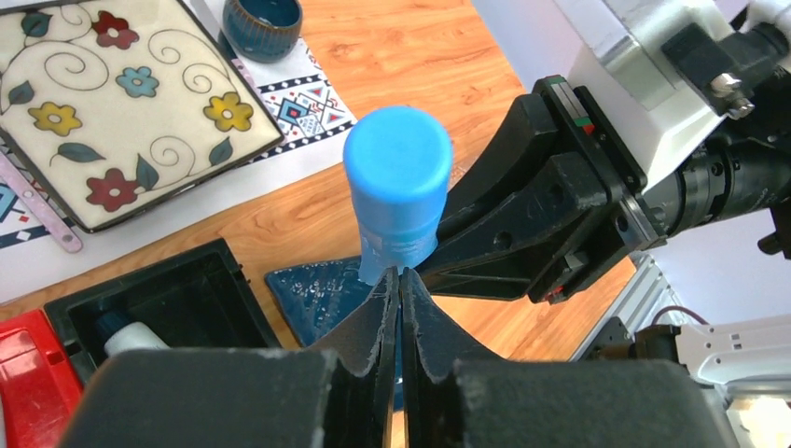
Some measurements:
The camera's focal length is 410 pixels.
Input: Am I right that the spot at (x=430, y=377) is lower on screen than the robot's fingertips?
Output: yes
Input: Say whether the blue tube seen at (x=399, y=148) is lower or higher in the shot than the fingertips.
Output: higher
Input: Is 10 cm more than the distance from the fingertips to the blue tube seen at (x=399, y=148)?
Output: yes
